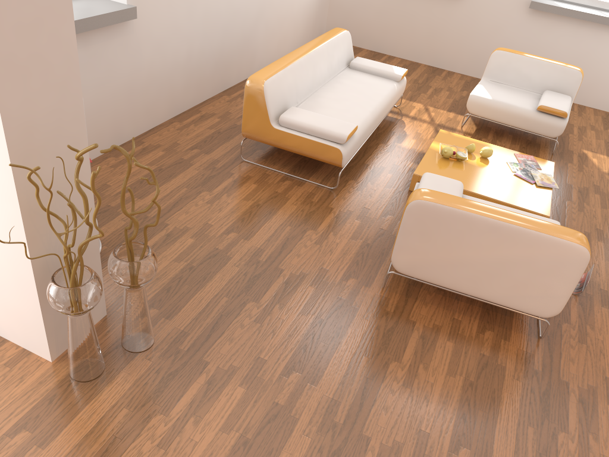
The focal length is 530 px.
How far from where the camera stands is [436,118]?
5367 millimetres

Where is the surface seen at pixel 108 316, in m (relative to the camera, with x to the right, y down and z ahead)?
(-0.97, 0.44, 2.60)

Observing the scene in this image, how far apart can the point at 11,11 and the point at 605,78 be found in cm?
642

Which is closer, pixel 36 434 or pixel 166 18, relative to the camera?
pixel 36 434

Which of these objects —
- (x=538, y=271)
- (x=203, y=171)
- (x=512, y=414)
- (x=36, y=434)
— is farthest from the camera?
(x=203, y=171)

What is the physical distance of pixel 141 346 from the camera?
2420mm

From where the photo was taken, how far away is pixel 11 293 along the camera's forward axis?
2.19 metres

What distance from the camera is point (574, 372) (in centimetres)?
271

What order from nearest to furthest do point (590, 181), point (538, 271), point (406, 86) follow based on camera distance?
1. point (538, 271)
2. point (590, 181)
3. point (406, 86)

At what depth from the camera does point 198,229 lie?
3286 mm

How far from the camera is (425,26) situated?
6.67 metres

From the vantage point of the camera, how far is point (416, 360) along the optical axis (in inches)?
104

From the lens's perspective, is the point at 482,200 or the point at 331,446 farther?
the point at 482,200

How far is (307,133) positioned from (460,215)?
1.53m

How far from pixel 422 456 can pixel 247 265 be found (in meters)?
1.41

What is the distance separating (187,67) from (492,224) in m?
3.04

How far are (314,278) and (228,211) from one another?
821 millimetres

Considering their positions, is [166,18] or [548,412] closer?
[548,412]

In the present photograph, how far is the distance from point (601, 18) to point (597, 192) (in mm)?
2534

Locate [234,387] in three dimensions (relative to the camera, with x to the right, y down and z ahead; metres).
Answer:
(-0.32, 0.71, 2.36)

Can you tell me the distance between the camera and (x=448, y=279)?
283 centimetres

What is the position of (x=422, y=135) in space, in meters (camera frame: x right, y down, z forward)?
(1.11, -0.87, 4.96)

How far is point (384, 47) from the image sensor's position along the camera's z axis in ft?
23.0
